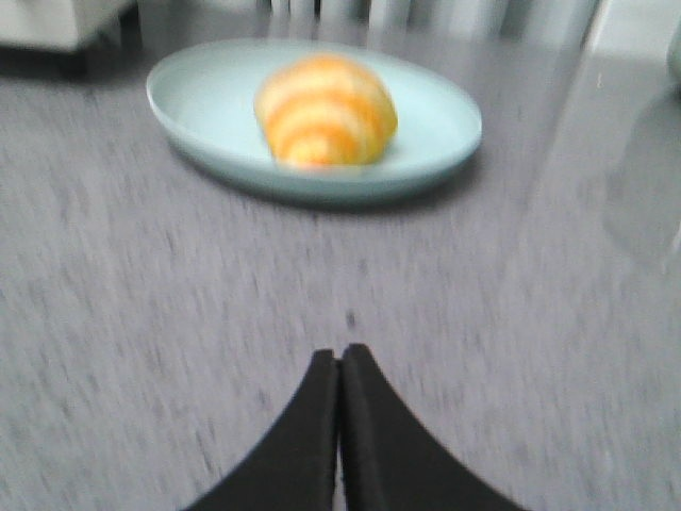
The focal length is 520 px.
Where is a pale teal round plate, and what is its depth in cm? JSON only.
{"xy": [202, 87], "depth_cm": 37.0}
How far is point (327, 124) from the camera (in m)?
0.28
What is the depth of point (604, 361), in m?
0.21
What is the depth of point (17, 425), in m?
0.15
